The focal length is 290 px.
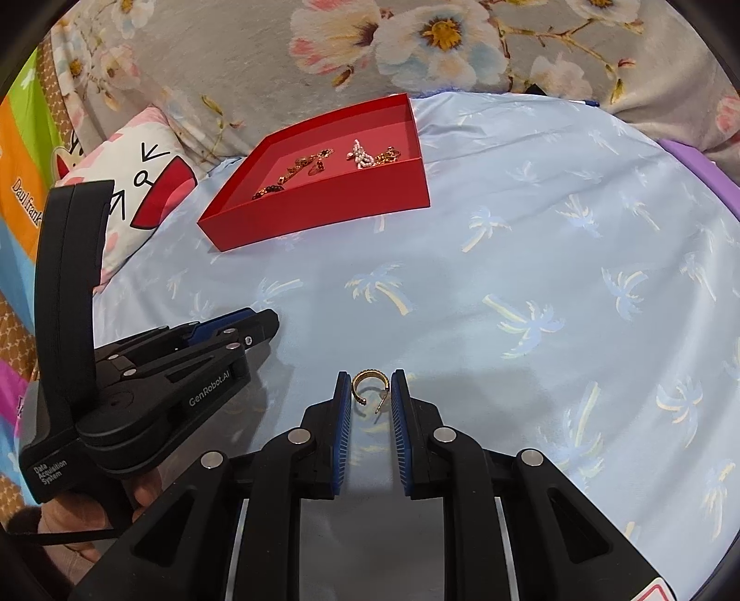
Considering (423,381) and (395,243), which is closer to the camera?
(423,381)

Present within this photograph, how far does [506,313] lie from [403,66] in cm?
47.4

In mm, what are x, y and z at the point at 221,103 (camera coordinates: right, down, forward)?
(-318, -438, 424)

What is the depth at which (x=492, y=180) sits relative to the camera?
0.24 m

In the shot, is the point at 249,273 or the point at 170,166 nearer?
the point at 249,273

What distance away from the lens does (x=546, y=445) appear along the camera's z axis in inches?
3.96

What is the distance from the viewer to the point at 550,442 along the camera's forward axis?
10.1 centimetres

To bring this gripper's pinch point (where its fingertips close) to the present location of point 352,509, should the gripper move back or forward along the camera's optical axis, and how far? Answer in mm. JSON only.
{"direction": "back", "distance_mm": 22}

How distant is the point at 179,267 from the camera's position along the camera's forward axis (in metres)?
0.31

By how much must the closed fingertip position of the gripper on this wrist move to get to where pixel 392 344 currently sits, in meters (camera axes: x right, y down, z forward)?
(0.011, -0.018, 0.031)

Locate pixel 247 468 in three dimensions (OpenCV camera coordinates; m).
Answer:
(-0.036, 0.045, 0.067)

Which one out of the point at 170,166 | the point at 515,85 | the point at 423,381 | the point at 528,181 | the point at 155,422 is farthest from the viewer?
the point at 170,166

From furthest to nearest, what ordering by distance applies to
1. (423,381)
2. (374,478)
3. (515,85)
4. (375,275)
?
(515,85) → (375,275) → (423,381) → (374,478)

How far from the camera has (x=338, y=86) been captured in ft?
1.34

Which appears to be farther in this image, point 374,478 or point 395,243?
point 395,243

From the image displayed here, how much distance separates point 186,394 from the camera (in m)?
0.08

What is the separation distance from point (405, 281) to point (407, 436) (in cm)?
12.2

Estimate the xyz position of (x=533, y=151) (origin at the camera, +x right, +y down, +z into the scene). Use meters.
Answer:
(0.185, -0.182, 0.251)

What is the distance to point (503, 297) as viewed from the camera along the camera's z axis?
0.16 m

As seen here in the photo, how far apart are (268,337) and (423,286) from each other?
0.350ft

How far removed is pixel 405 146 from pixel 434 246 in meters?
0.19

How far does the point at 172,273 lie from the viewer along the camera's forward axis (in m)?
0.31

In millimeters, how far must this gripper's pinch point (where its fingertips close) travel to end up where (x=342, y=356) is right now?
40

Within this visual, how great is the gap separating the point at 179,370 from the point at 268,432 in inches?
2.77

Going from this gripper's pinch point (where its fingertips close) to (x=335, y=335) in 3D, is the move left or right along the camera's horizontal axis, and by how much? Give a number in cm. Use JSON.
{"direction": "left", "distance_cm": 2.3}

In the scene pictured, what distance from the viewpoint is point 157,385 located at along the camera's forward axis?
78mm

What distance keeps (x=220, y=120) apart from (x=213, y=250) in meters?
0.41
